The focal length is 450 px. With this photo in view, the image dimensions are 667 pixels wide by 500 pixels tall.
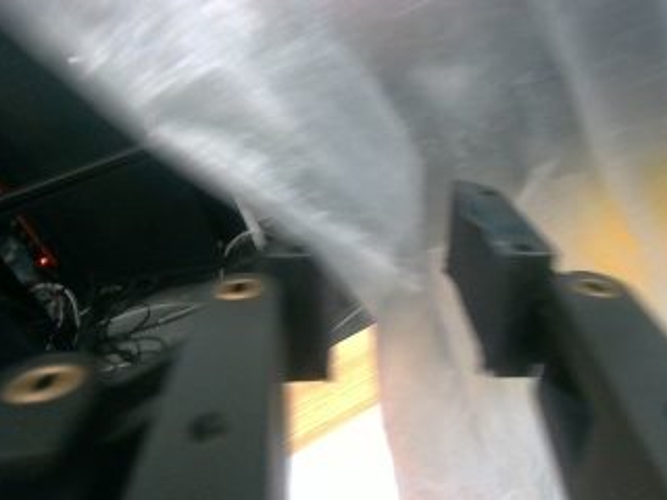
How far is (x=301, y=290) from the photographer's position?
94mm

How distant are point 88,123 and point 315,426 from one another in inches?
60.34

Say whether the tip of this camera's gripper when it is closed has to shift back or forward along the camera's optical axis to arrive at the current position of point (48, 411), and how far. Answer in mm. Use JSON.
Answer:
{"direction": "back", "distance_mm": 46}

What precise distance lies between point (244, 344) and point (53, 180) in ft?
3.042

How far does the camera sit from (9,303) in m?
1.411

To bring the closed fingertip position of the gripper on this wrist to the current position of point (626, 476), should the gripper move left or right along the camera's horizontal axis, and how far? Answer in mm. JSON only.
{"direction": "right", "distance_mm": 22}

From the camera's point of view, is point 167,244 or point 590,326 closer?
point 590,326

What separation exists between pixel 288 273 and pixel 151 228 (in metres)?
1.639

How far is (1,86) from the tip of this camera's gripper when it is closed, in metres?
1.775

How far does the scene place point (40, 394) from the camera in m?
0.064

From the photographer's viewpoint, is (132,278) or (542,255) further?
(132,278)

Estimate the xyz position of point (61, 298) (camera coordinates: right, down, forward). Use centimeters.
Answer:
(-90.3, 16.4, 157.9)

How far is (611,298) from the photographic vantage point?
0.073m

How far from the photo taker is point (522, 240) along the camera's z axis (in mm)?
84

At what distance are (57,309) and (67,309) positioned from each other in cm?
3.3

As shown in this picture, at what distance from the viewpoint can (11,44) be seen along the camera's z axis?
141.0 centimetres

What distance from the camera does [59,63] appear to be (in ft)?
4.728

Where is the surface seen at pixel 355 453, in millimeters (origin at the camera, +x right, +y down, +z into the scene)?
(16, 140, 310)

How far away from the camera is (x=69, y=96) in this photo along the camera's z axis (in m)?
1.493

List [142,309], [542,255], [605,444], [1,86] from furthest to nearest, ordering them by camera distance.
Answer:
[142,309] → [1,86] → [542,255] → [605,444]

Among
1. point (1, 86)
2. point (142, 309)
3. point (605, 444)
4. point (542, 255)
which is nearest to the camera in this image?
point (605, 444)

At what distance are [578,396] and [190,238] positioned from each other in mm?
1652

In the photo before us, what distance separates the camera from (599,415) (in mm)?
58

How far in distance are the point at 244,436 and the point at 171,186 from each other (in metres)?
1.562

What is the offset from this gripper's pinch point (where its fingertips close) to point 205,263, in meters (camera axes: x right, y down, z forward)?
(-0.474, 0.054, 1.579)

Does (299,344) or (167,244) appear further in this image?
(167,244)

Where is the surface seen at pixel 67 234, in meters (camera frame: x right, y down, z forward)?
(-0.919, -0.054, 1.644)
